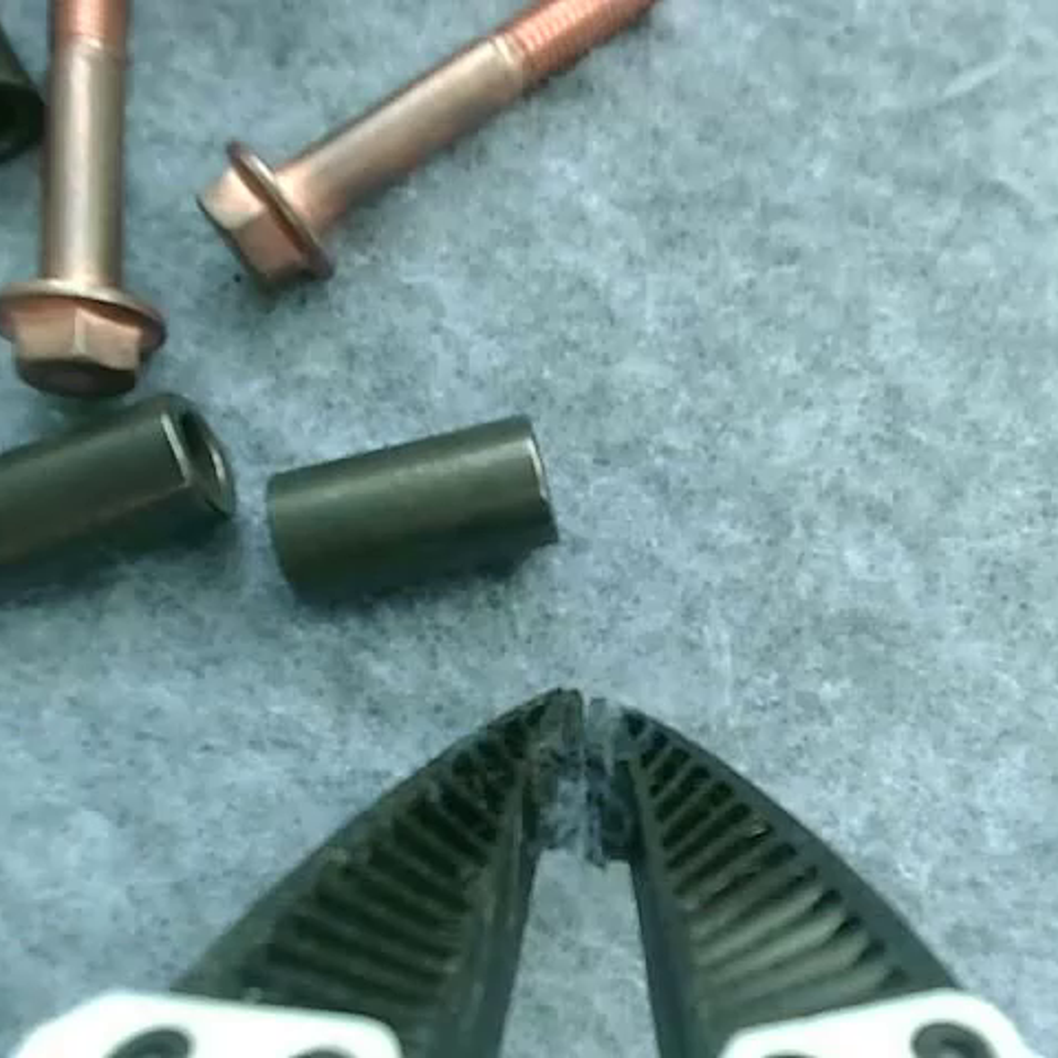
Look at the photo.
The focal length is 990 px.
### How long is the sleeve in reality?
It measures roughly 35 mm.

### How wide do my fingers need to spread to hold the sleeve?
Looks like 19 mm.

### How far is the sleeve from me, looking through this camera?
I'd say 127 mm.

